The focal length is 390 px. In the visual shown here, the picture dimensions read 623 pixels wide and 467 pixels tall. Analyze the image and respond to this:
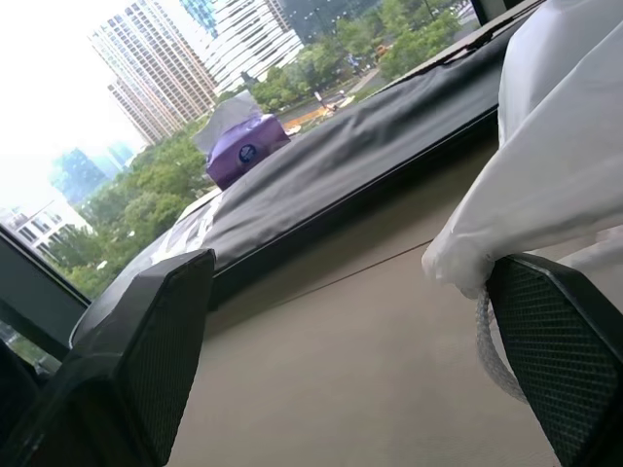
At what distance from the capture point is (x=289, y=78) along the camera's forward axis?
136.2 centimetres

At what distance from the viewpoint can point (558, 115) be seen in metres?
0.09

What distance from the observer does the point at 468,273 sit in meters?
0.09

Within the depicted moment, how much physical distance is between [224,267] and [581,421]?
181 millimetres

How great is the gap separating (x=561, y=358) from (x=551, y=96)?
6.2 cm

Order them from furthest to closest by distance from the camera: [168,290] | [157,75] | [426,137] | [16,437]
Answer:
[157,75] > [426,137] > [168,290] > [16,437]

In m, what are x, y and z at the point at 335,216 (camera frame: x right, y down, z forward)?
(0.012, -0.010, 0.199)

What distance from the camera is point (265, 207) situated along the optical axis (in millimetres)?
249

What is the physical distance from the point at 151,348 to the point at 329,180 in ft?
0.58

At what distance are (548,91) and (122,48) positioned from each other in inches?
56.81

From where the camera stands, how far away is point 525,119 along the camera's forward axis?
95mm

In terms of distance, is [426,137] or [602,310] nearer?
[602,310]

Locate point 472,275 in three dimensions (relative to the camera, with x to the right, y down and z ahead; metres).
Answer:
(0.038, 0.010, 0.092)

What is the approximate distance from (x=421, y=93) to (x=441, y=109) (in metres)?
0.02

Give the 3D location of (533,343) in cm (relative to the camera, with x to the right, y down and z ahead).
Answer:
(4.4, 2.2, 7.7)

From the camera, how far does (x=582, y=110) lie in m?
0.09

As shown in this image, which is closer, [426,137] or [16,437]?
[16,437]

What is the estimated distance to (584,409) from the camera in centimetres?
6.3

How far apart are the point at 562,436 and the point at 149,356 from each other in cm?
7.4

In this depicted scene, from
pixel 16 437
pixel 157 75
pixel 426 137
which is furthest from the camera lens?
pixel 157 75

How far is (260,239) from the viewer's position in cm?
22.1

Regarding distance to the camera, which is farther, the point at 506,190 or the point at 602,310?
the point at 506,190

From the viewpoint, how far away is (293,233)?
206 millimetres
